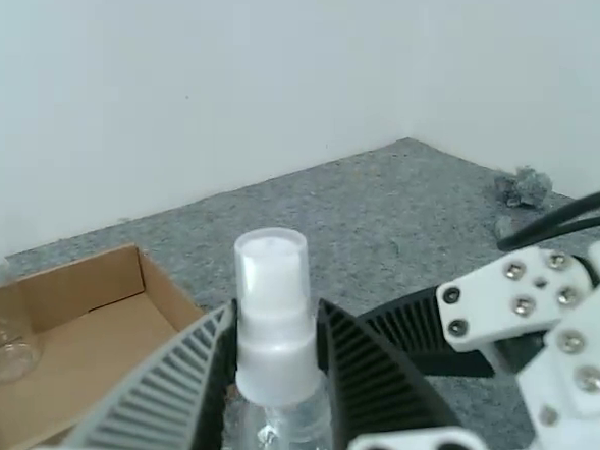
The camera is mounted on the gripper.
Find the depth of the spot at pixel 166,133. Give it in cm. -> The camera is 53.9 cm from the spot at pixel 166,133.
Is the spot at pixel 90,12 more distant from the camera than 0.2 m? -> Yes.
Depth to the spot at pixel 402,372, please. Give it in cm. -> I'd say 9.3 cm.
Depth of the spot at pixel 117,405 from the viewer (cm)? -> It's 8.5 cm away.
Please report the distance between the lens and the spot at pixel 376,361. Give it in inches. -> The spot at pixel 376,361 sits about 3.9 in away.
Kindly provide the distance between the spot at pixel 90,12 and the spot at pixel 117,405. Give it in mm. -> Somewhere around 455 mm.
